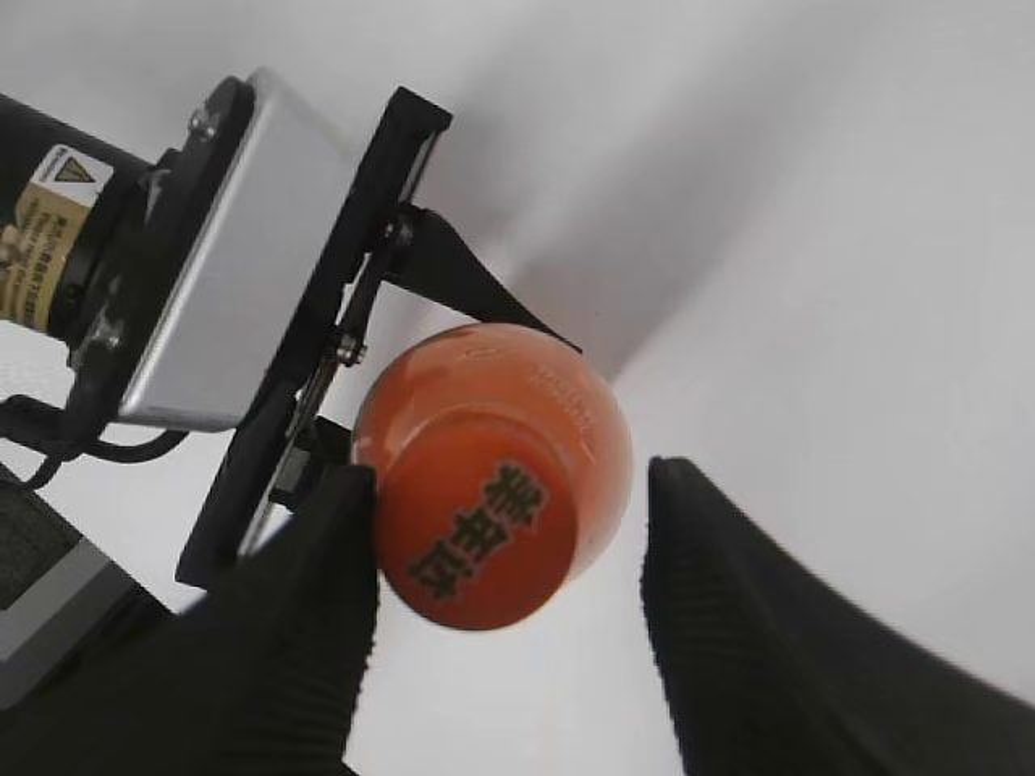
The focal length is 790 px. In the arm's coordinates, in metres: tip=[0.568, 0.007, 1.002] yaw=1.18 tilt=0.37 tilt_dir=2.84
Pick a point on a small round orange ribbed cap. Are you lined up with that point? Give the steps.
Small round orange ribbed cap: pixel (489, 476)
Spot straight below the gripper: (513, 524)
Error right in the picture: about -0.003 m
Error up in the picture: about 0.011 m
Picture right, in the arm's axes = (cos(yaw), sin(yaw)) = (cos(1.18), sin(1.18)) = (0.381, 0.925)
Picture up, in the arm's axes = (-sin(yaw), cos(yaw)) = (-0.925, 0.381)
Move = error right * picture right + error up * picture up = -0.003 * (0.381, 0.925) + 0.011 * (-0.925, 0.381) = (-0.011, 0.001) m
New position = tip + move = (0.568, 0.007) + (-0.011, 0.001) = (0.557, 0.008) m
Distance to move = sqrt((-0.011)^2 + 0.001^2) = 0.011 m
Lined up (within 0.02 m)? 0.011 < 0.02, so yes
